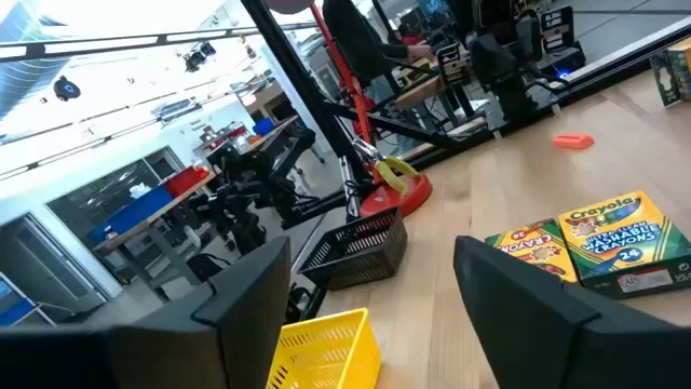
**After a left-right mirror of this image, would the box at pixel column 629, row 249 sit in the right or left half?
[A] right
[B] left**
B

**If the right half of the photo were blacked out, could you still see the box at pixel column 629, row 249?
[A] yes
[B] no**
B

